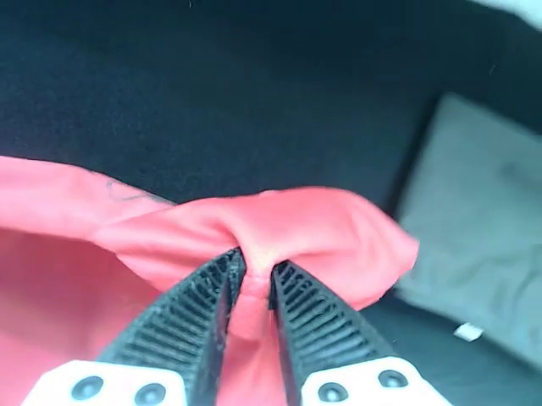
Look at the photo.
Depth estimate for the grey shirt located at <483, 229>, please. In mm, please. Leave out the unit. 268
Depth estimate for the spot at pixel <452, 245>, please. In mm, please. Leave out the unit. 263
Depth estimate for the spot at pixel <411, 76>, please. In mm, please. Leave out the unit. 302
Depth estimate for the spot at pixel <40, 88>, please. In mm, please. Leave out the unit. 283
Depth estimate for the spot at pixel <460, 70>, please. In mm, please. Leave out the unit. 305
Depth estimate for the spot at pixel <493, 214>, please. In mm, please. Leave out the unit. 273
